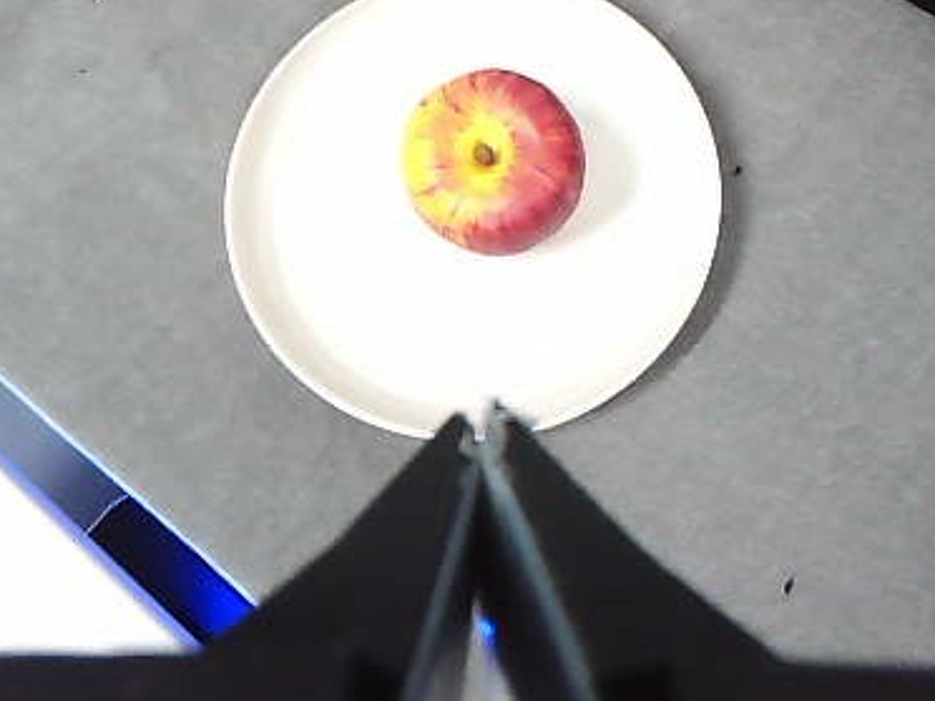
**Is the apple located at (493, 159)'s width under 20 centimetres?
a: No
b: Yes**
b

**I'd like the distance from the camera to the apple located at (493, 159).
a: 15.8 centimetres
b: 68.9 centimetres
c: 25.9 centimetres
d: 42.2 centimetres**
d

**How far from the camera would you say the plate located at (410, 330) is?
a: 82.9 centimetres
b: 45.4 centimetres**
b

